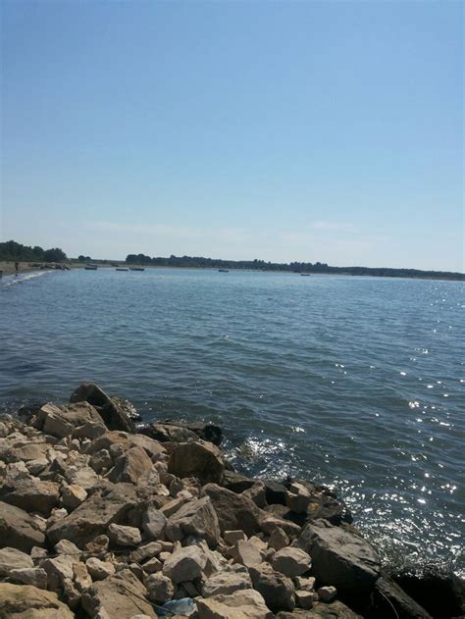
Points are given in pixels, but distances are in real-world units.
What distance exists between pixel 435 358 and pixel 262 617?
23.5 m

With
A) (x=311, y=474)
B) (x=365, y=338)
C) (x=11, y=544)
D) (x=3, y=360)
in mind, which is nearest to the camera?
(x=11, y=544)

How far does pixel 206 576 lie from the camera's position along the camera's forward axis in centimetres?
580

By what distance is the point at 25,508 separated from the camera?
22.8 feet

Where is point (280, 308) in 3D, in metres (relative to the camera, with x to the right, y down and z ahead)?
(5.08, -0.10, 52.09)

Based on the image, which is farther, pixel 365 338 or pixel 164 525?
pixel 365 338

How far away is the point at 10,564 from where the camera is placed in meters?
5.37

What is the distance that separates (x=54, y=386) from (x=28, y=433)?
6.36 m

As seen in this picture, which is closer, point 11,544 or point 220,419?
point 11,544

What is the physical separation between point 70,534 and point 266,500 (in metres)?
3.89

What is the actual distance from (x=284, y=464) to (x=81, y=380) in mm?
9259

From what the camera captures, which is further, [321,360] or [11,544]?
[321,360]

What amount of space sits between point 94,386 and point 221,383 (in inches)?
238

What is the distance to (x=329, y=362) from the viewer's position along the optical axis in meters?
22.8

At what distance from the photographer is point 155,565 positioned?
5.86 meters

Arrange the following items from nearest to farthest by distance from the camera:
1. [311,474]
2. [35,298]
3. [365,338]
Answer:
1. [311,474]
2. [365,338]
3. [35,298]

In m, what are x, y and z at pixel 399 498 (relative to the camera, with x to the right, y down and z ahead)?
(3.47, 3.92, 10.11)

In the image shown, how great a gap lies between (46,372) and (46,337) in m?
8.27

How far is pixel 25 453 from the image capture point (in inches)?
346

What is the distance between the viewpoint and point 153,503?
7.20 metres

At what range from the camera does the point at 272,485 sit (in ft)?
30.4

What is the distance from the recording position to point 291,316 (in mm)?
43469

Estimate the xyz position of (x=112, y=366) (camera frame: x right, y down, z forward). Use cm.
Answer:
(-492, 233, 1998)
